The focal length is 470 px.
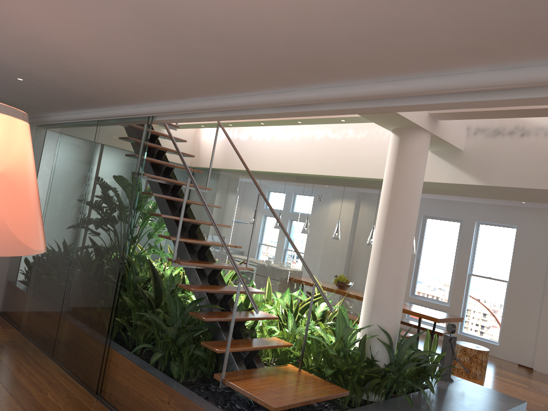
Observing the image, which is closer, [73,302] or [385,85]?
[385,85]

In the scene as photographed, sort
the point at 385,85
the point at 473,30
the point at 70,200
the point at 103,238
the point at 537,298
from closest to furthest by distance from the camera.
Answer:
1. the point at 473,30
2. the point at 385,85
3. the point at 103,238
4. the point at 70,200
5. the point at 537,298

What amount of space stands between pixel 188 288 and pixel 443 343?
2.77 metres

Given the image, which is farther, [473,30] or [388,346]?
[388,346]

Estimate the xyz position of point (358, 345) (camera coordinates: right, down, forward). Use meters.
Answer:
(0.66, 1.10, 3.72)

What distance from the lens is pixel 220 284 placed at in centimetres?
399

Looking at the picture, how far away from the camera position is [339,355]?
12.3ft

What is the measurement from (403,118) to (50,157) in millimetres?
3873

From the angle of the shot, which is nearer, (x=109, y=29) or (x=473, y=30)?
(x=473, y=30)

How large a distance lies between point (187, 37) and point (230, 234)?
186 inches

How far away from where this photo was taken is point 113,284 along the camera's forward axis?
3.84 meters

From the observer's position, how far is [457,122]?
4257 millimetres

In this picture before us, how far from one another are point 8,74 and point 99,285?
5.85 ft

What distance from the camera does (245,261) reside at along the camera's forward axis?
642 cm

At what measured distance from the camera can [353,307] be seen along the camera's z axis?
5.13 meters

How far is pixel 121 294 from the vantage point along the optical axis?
4665 mm

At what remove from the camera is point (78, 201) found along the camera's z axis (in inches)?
178

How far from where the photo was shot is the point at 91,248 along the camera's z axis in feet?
13.8

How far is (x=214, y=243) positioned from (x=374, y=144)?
2.10 metres

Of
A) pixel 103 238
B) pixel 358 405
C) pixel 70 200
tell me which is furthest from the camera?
pixel 70 200

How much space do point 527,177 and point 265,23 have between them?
10.1 feet

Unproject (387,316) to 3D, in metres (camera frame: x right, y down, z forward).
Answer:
(0.92, 0.89, 3.83)

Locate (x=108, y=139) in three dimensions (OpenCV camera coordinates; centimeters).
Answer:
(-150, -60, 430)
